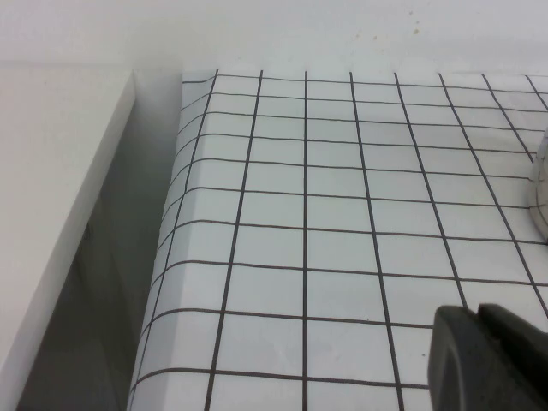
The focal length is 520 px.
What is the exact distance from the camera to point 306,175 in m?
0.396

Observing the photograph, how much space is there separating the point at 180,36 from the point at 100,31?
0.077 m

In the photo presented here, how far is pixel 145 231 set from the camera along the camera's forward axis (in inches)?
26.27

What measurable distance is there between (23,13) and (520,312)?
0.492m

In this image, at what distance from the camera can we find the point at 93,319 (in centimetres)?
62.8

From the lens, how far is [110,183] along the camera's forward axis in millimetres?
619

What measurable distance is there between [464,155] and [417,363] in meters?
0.214

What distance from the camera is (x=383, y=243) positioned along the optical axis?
0.343 meters

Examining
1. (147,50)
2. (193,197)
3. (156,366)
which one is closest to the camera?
(156,366)

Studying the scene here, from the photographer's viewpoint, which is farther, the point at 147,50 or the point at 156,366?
the point at 147,50

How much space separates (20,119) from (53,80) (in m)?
0.074

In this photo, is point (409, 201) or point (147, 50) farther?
point (147, 50)

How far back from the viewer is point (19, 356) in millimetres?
272

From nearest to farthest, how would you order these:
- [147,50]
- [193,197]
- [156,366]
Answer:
[156,366] < [193,197] < [147,50]

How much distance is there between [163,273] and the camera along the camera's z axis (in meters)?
0.321

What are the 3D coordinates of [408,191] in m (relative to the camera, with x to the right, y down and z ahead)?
(0.103, -0.016, 0.387)

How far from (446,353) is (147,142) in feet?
1.727

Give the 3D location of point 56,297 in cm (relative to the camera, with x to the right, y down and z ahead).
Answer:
(-13.0, 5.2, 31.8)

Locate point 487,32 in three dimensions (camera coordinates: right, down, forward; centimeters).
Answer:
(21.4, -17.9, 51.6)

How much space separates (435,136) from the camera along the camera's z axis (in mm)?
447

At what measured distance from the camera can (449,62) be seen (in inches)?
21.08

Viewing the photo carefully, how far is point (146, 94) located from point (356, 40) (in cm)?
22.3

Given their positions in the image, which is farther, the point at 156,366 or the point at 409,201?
the point at 409,201
